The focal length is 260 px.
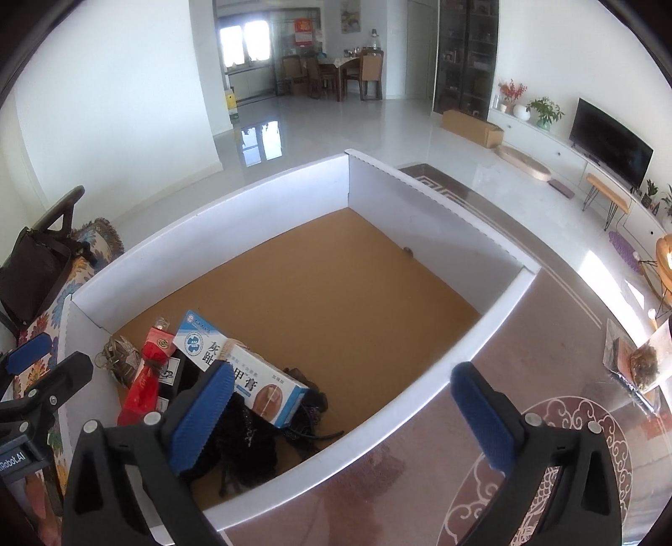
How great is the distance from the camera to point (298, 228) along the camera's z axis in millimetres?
389

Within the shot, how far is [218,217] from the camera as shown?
0.295 meters

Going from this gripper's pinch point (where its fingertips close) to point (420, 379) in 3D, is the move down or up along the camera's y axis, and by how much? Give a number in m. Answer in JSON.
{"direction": "down", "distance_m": 0.019}

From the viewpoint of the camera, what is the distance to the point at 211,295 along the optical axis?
0.316 meters

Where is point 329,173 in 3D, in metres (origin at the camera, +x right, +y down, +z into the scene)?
(-0.016, -0.168, 0.353)

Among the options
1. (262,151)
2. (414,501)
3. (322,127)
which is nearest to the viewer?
(414,501)

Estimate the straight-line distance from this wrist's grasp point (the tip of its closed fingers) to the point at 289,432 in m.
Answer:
0.123

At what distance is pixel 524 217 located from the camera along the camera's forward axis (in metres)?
1.343

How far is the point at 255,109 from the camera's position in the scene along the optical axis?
10.825ft

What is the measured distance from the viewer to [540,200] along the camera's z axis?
148.8 cm

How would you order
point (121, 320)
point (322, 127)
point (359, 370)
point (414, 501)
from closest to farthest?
1. point (414, 501)
2. point (359, 370)
3. point (121, 320)
4. point (322, 127)

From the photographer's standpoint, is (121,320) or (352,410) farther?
(121,320)

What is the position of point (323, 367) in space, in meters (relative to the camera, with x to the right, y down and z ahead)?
(-0.018, 0.081, 0.256)

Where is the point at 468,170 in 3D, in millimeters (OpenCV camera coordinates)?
(1025, -943, 1730)

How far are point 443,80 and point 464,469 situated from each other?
11.716 feet

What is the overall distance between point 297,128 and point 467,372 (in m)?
2.979

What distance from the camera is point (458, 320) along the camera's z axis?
11.15 inches

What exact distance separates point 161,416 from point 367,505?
0.663 feet

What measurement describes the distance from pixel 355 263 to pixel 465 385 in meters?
0.269

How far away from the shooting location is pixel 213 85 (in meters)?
2.039

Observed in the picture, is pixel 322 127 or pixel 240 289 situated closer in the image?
pixel 240 289

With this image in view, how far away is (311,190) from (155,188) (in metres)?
1.791

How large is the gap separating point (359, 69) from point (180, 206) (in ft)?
10.934

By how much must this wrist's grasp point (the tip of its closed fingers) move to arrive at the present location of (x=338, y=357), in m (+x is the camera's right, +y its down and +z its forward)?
(-0.003, 0.035, 0.133)

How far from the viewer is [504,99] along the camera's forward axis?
70.60 inches

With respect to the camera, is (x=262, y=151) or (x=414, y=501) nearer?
(x=414, y=501)

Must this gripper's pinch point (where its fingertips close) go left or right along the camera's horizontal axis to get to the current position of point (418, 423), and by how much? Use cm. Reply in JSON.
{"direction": "right", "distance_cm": 7.4}
